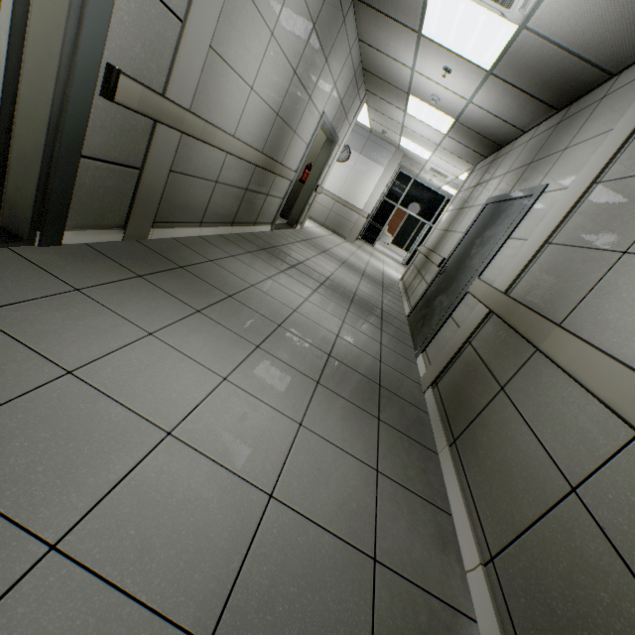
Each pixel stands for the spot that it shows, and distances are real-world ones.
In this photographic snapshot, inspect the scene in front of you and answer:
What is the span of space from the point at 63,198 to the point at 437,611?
289 centimetres

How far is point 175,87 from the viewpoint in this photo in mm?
2297

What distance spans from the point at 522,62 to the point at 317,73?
8.08ft

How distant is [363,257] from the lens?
963cm

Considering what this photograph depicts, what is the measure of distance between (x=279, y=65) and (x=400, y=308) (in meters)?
4.05

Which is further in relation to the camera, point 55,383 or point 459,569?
point 459,569

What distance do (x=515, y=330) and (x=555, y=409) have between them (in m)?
0.70

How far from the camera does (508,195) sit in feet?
12.9

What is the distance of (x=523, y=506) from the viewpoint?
4.65 ft

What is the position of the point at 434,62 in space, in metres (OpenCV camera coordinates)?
(1.62, -3.55, 4.41)

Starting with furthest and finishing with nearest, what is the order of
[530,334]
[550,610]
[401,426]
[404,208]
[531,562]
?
1. [404,208]
2. [401,426]
3. [530,334]
4. [531,562]
5. [550,610]

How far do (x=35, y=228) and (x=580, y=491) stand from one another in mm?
3081

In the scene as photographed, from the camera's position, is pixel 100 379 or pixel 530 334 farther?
pixel 530 334

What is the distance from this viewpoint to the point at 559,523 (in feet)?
4.04

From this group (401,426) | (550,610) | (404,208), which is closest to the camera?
(550,610)

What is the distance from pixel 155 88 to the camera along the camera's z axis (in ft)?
7.18

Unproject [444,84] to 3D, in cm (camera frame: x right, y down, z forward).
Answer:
(193, -355, 484)

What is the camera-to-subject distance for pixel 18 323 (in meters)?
1.44

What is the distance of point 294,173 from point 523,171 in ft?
11.2

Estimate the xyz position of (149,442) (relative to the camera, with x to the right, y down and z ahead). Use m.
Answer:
(-0.67, 0.50, 1.26)

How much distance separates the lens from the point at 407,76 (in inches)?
206

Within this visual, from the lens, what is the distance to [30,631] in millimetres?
731

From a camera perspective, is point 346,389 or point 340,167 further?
point 340,167
